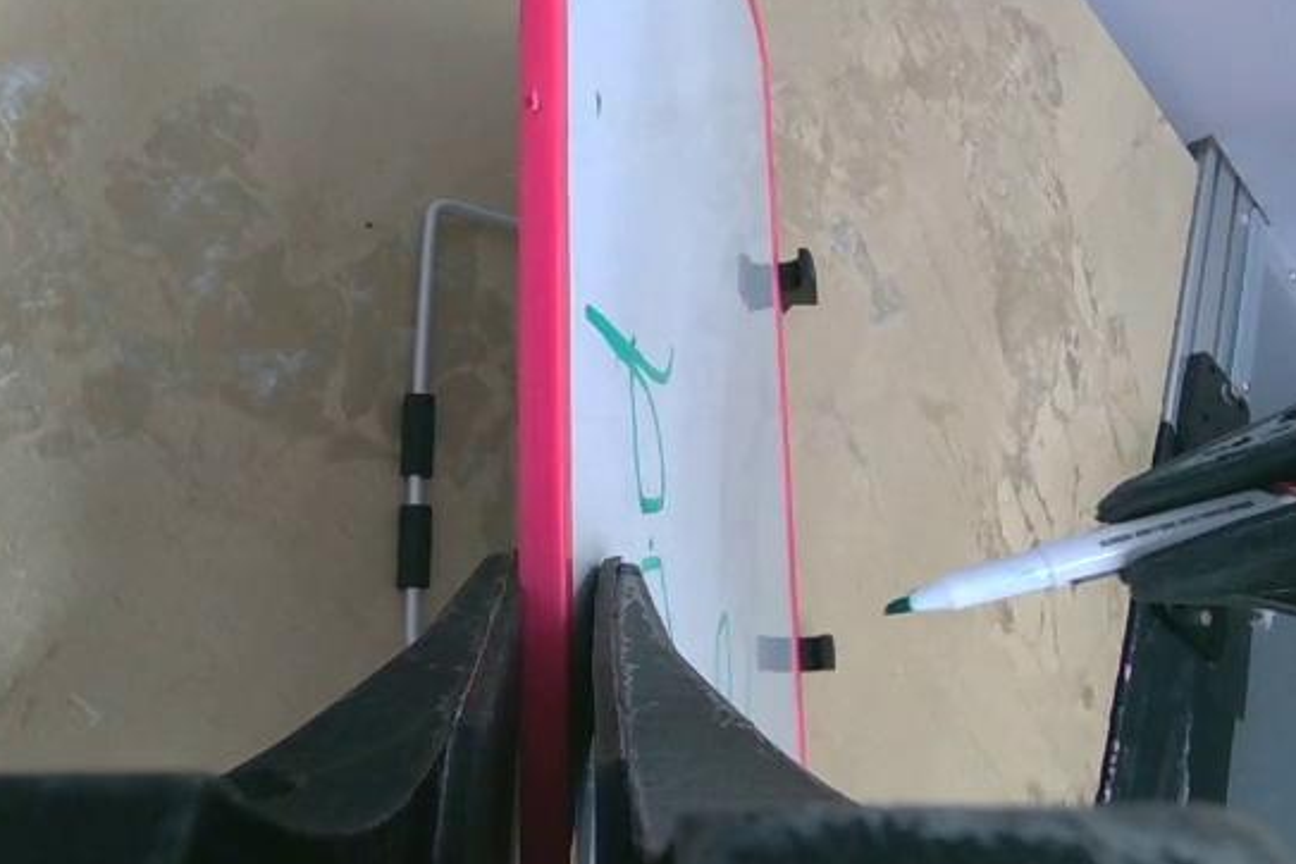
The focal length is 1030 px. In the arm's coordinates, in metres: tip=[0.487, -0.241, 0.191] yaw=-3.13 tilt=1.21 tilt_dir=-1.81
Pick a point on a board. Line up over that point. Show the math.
Board: at (655, 418)
Going straight down, the gripper lands at: (240, 648)
Offset right in the picture ≈ 0.029 m
Offset up in the picture ≈ 0.035 m
Picture right, in the arm's axes = (cos(yaw), sin(yaw)) = (cos(-3.13), sin(-3.13)) = (-1.000, -0.012)
Picture up, in the arm's axes = (-sin(yaw), cos(yaw)) = (0.012, -1.000)
Move = offset right × picture right + offset up × picture up = 0.029 × (-1.000, -0.012) + 0.035 × (0.012, -1.000) = (-0.029, -0.035) m
Target = tip + move = (0.487, -0.241) + (-0.029, -0.035) = (0.458, -0.276) m
Length of the move = √((-0.029)² + (-0.035)²) = 0.045 m
Lined up to begin with (within 0.02 m)? 0.045 ≥ 0.02, so no
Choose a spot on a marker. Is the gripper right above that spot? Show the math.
Marker: at (1075, 559)
Going straight down, the gripper lands at: (240, 648)
Offset right in the picture ≈ 0.119 m
Offset up in the picture ≈ 0.014 m
Picture right, in the arm's axes = (cos(yaw), sin(yaw)) = (cos(-3.13), sin(-3.13)) = (-1.000, -0.012)
Picture up, in the arm's axes = (-sin(yaw), cos(yaw)) = (0.012, -1.000)
Move = offset right × picture right + offset up × picture up = 0.119 × (-1.000, -0.012) + 0.014 × (0.012, -1.000) = (-0.119, -0.015) m
Target = tip + move = (0.487, -0.241) + (-0.119, -0.015) = (0.368, -0.256) m
Length of the move = √((-0.119)² + (-0.015)²) = 0.120 m
Lined up (within 0.02 m)? 0.120 ≥ 0.02, so no
